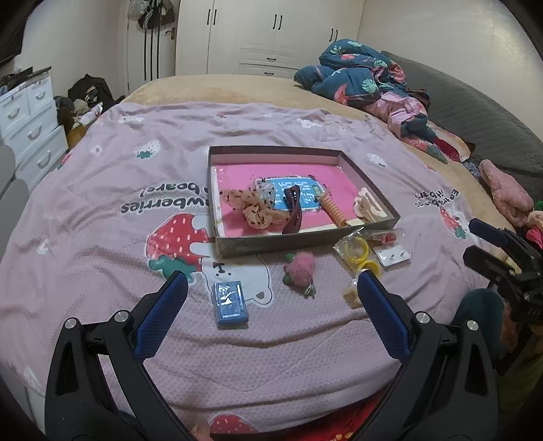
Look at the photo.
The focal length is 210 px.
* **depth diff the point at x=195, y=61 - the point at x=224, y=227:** 1.604 meters
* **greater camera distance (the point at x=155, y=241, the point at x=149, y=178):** the point at x=149, y=178
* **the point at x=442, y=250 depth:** 0.313 meters
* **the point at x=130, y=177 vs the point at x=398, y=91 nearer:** the point at x=130, y=177
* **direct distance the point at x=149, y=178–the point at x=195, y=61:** 2.486 meters
